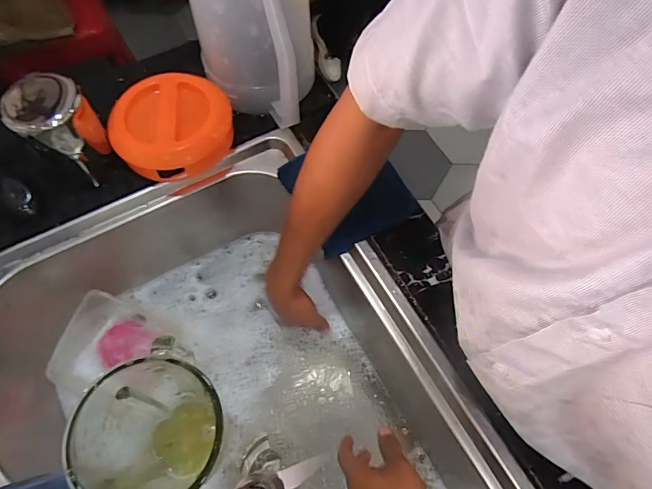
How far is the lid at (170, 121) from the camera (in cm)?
56.5
